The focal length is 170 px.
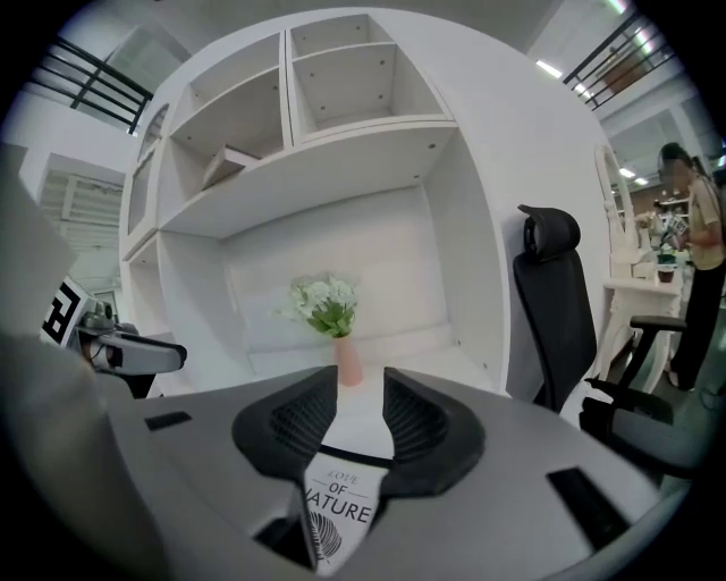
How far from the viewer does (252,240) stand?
0.507m

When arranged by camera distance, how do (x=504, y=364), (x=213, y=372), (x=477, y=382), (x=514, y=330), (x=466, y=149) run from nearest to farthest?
(x=466, y=149), (x=504, y=364), (x=477, y=382), (x=213, y=372), (x=514, y=330)

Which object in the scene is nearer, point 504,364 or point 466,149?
point 466,149

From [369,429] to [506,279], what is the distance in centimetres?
35.6

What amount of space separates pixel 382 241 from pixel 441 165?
0.247 meters

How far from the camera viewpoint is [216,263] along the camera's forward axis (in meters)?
0.467

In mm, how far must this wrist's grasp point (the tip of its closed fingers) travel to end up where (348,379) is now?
334

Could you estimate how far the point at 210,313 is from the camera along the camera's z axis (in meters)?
0.415

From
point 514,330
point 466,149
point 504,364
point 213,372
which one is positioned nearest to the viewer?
point 466,149

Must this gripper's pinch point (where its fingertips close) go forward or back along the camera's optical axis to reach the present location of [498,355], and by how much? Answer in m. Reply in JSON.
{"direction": "forward", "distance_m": 0.153}

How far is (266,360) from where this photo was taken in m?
0.528

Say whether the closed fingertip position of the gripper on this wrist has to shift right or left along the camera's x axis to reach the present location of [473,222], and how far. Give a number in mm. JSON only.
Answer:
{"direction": "right", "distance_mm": 214}

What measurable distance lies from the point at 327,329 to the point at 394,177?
1.329ft

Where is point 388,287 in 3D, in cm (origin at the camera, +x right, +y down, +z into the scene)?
(7.9, 0.2, 49.4)

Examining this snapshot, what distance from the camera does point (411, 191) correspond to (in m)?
0.460

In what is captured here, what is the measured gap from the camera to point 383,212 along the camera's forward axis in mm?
473

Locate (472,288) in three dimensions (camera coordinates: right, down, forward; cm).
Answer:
(23.7, 0.4, 32.8)

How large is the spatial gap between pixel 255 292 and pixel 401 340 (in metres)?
0.496

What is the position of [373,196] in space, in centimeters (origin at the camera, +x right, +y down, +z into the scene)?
(3.7, -26.6, 47.0)

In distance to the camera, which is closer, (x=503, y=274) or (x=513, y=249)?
(x=503, y=274)

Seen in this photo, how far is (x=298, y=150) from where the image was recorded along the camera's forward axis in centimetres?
23.1

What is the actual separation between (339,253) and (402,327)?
287mm

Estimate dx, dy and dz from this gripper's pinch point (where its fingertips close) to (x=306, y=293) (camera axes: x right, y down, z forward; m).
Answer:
(-0.093, -0.042, 0.200)

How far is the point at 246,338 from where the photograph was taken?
0.546 meters

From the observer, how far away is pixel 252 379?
0.513 metres

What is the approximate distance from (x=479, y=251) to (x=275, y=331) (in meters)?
0.611
